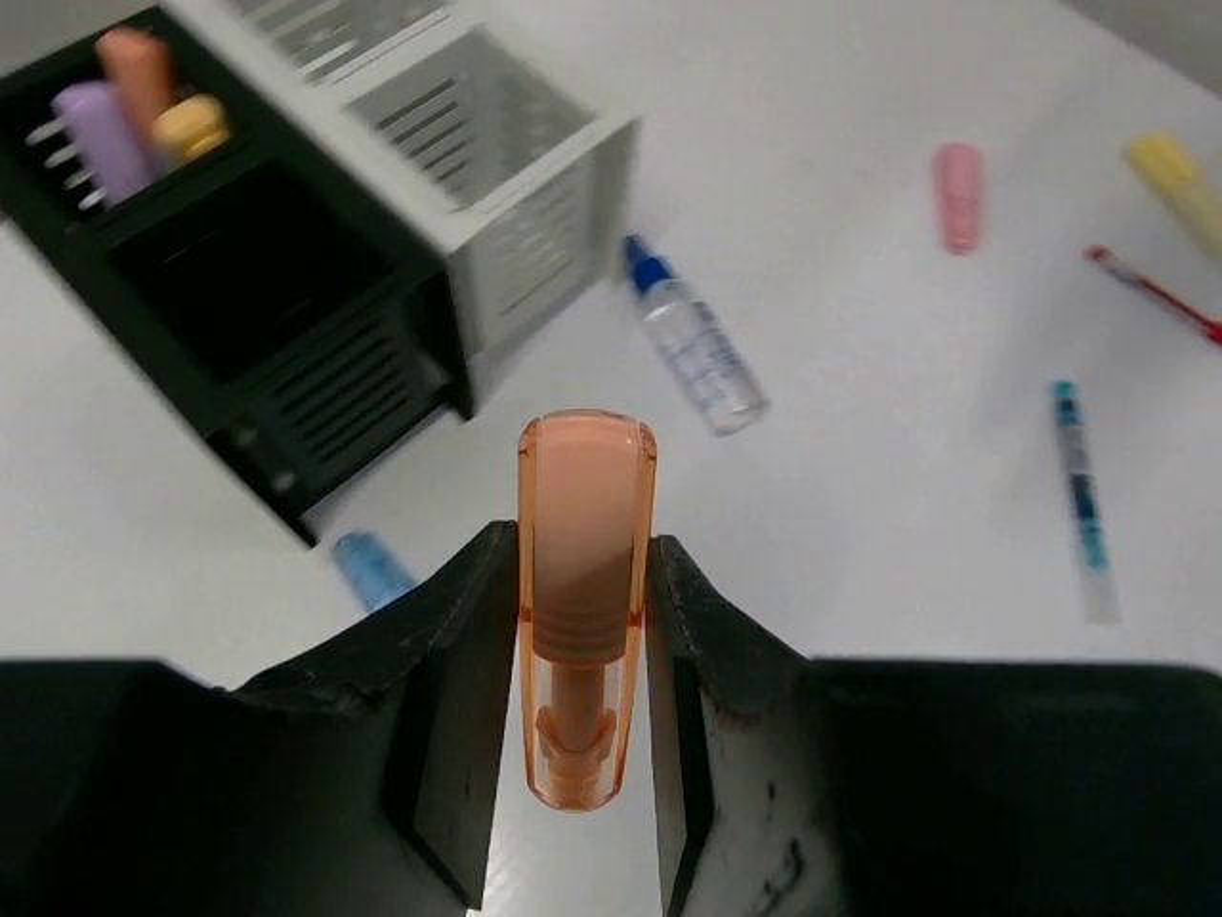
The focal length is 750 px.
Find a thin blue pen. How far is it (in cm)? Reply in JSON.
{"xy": [1072, 428], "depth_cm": 42.4}
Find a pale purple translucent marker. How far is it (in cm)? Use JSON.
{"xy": [107, 148], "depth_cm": 30.8}
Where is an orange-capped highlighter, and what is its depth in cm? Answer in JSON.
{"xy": [587, 463], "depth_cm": 14.1}
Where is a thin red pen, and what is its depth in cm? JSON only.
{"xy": [1211, 329], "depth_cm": 46.3}
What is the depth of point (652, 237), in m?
0.457
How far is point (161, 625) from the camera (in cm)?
34.4
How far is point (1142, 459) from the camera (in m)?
0.425
